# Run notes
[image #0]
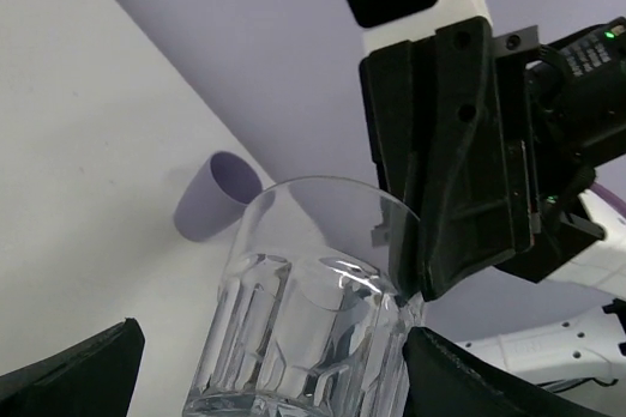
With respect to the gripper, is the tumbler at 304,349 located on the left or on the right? Right.
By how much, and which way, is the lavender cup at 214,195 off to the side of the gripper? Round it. 0.08 m left.
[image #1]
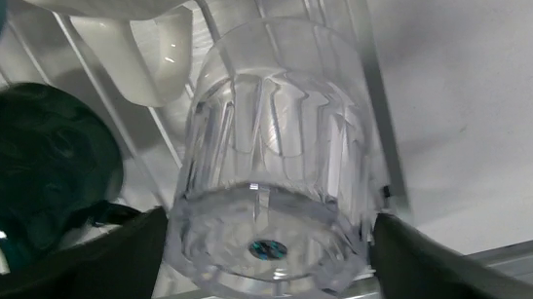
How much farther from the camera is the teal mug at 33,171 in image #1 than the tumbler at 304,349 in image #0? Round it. 0.03 m.
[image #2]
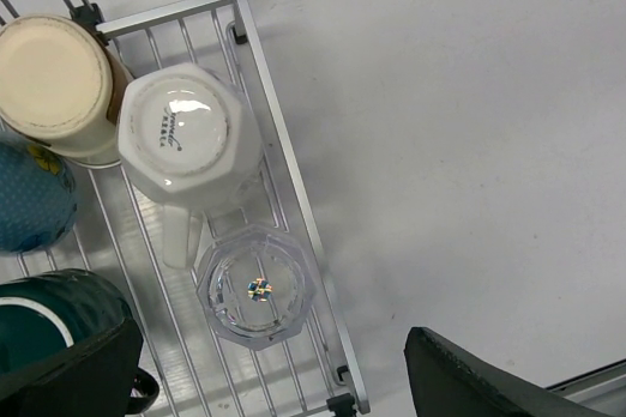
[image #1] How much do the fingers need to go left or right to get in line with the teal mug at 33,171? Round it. 0.10 m left.
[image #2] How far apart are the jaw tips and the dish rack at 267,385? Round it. 0.27 m.
